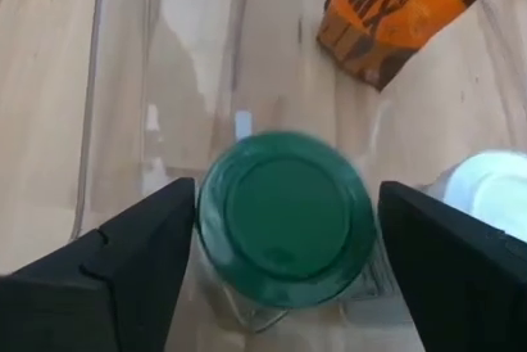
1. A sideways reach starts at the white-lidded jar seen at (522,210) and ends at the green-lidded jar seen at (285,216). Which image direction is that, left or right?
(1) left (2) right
1
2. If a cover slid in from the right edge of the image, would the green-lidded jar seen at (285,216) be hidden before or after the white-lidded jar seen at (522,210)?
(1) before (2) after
2
